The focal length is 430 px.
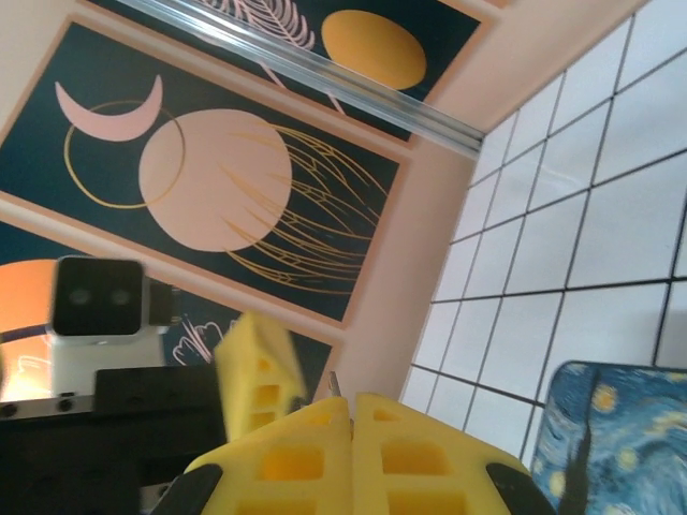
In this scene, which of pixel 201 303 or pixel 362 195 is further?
pixel 362 195

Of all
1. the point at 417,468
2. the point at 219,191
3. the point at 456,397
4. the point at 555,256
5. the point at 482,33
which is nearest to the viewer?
the point at 417,468

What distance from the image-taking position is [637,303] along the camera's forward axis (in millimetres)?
289

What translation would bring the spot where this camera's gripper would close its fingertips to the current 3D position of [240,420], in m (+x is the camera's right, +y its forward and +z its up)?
(-0.041, 0.068, -0.026)

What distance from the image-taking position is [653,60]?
0.369 meters

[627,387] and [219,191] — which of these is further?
[219,191]

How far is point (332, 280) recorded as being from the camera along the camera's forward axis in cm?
72.9

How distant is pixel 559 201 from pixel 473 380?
20.8 cm

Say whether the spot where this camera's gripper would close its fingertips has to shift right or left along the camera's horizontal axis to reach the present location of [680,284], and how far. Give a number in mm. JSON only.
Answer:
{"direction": "right", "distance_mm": 209}

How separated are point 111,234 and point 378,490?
28.64 inches

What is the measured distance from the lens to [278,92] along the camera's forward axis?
753 mm

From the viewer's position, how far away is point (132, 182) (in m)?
0.690

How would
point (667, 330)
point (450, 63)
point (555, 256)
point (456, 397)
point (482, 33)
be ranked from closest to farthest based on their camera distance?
point (667, 330) → point (555, 256) → point (456, 397) → point (482, 33) → point (450, 63)

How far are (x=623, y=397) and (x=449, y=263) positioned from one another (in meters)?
0.478

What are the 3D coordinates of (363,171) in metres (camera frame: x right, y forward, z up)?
(0.036, 0.764, 0.164)

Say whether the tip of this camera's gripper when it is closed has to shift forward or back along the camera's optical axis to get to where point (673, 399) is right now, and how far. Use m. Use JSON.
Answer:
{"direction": "forward", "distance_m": 0.069}

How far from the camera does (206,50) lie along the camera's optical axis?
2.418 feet

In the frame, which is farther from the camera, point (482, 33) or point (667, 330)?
point (482, 33)

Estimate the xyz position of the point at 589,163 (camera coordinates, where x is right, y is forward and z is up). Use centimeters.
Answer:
(23.6, 40.2, 9.4)

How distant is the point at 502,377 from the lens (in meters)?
0.407

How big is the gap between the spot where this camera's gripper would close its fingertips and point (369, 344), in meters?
0.637

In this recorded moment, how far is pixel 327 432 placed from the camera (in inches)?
2.87

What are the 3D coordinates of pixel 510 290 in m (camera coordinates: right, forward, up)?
(0.180, 0.454, -0.030)

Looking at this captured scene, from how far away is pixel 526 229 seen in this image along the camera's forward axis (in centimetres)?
47.0

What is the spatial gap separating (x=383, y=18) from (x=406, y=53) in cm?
6.9

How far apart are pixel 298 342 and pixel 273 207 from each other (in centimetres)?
23.3

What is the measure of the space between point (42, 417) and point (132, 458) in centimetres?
4.2
